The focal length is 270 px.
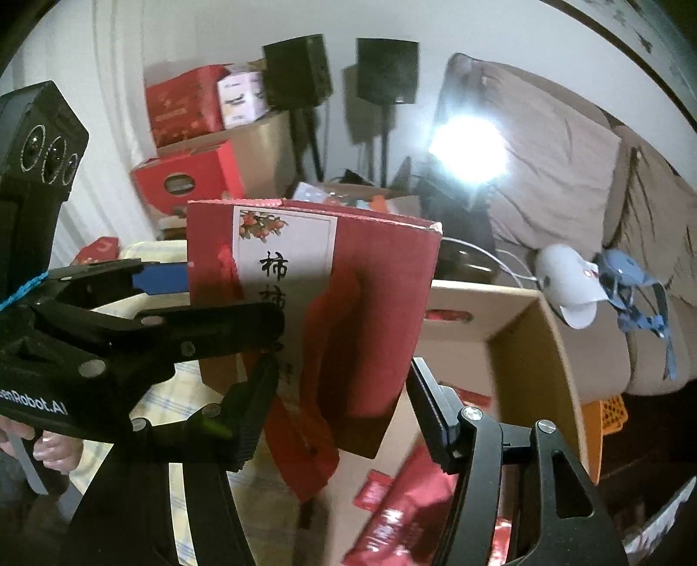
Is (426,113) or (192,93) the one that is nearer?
(192,93)

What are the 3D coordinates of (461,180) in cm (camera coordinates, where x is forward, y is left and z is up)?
(42.6, -21.9, 19.9)

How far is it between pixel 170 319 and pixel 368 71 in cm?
86.0

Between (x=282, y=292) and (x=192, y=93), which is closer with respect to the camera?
(x=282, y=292)

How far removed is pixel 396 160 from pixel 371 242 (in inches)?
40.43

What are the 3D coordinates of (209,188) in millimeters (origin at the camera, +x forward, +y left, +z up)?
(630, 359, 275)

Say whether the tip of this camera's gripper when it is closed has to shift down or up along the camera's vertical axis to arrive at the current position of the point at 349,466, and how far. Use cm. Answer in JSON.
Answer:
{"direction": "down", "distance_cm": 15.2}

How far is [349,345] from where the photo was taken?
0.338ft

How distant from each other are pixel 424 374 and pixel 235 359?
97 mm

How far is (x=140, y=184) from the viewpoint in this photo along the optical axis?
600mm

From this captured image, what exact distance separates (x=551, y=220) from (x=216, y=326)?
81.3cm

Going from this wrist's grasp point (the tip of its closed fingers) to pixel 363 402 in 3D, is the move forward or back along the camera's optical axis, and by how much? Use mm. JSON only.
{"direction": "back", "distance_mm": 20}

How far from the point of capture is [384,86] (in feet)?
2.037

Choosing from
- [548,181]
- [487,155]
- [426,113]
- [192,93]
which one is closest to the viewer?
[487,155]

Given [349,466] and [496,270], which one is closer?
[349,466]

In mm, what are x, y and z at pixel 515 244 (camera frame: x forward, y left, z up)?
(627, -485, 127)

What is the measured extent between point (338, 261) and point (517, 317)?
30.1 centimetres

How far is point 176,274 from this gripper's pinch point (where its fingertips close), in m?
0.112

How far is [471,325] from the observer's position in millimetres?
316

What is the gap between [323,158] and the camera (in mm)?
989

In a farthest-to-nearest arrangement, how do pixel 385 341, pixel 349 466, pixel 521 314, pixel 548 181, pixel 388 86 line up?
pixel 388 86 > pixel 548 181 > pixel 521 314 > pixel 349 466 > pixel 385 341

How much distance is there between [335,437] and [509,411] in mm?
270

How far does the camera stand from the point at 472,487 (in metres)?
0.046

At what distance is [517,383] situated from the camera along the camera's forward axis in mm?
273

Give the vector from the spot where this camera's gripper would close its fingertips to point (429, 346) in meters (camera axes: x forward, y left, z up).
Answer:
(0.213, -0.117, -0.041)

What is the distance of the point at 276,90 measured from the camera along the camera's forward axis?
22.80 inches

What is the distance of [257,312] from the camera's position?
9.4 centimetres
